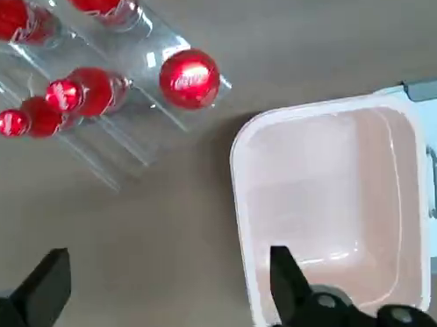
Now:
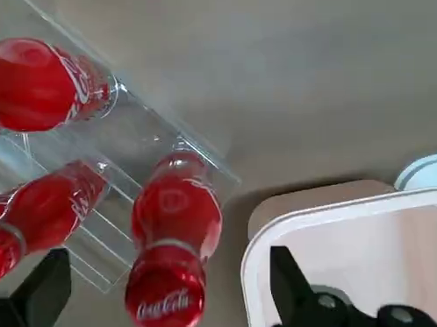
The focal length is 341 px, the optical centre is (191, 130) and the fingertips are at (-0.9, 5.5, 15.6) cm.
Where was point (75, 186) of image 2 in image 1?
[111, 78]
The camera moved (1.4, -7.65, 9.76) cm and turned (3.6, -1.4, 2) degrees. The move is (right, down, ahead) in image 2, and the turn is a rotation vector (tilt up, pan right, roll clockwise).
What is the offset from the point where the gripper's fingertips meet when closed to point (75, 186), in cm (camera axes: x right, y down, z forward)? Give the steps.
Same point in image 1: (111, 78)
Lens distortion: small
With the camera's turn undone = (111, 78) rotated by (-3.6, 1.4, -2) degrees = (119, 103)
Parallax in y = 103 - 186 = -83 px
Pixels from centre = 103 - 130 = -27 px
Depth = (focal length · move down - pixels from centre · move ahead) / parallax = (341 · (-7.65) - (-27) · 9.76) / (-83) = (-2608.65 - (-263.52)) / (-83) = -2345.13 / (-83) = 28.3 cm
Right of the camera = (x - centre x) · depth / focal length = (75 - 191) · 28.3 / 341 = -9.6 cm
Down from the camera = (y - centre y) · depth / focal length = (186 - 130) · 28.3 / 341 = 4.6 cm
Offset = (right, down, depth) - fingertips = (-9.6, 4.6, 28.3) - (-0.9, 5.5, 15.6) = (-8.7, -0.9, 12.7) cm
Would closing now pinch that exact spot? no
